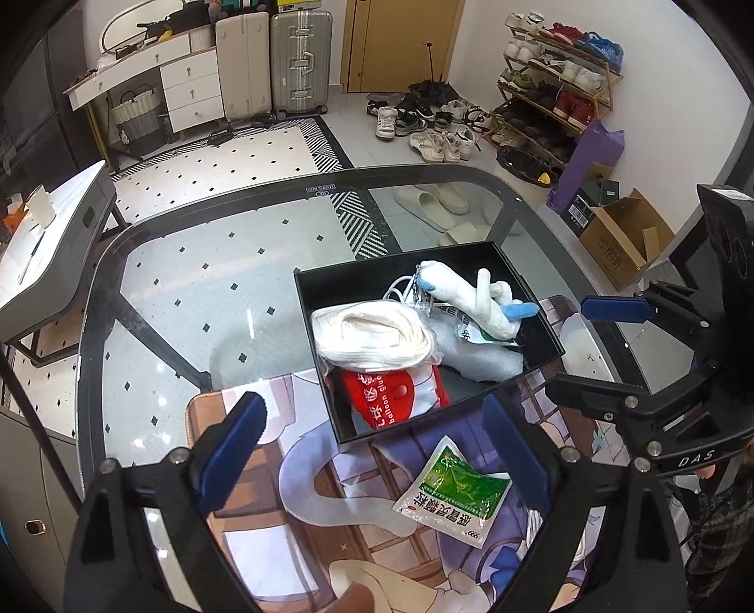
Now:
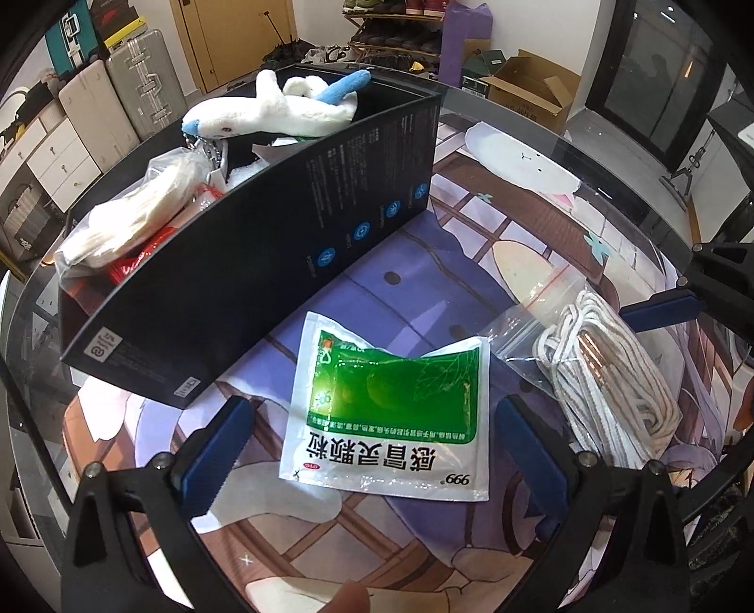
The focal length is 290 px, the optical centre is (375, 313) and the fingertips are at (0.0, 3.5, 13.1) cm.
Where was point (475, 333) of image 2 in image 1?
[508, 471]
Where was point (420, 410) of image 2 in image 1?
[474, 498]
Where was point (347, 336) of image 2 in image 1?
[456, 453]
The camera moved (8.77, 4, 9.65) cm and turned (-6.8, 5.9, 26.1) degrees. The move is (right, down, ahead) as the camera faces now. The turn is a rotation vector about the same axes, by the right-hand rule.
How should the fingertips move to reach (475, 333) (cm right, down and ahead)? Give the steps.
Match in image 1: (508, 471)
Lens distortion: too large to triangulate
Depth by eye ≈ 12.5 cm
Right of the camera ≈ 4.5 cm
Down from the camera ≈ 0.9 cm
Offset = (right, down, depth) − fingertips = (4.5, 0.9, 12.5) − (0.0, 3.5, 13.1) = (4.5, -2.6, -0.6) cm
Would closing now pinch that exact spot? no
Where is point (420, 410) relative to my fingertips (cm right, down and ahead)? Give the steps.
Match in image 1: (474, 498)
Lens distortion: too large to triangulate
Depth by eye ≈ 10.2 cm
Right of the camera ≈ 1.7 cm
Down from the camera ≈ 3.6 cm
Offset = (right, down, depth) − fingertips = (1.7, 3.6, 10.2) − (0.0, 3.5, 13.1) = (1.7, 0.1, -2.9) cm
Would closing now pinch that exact spot? maybe
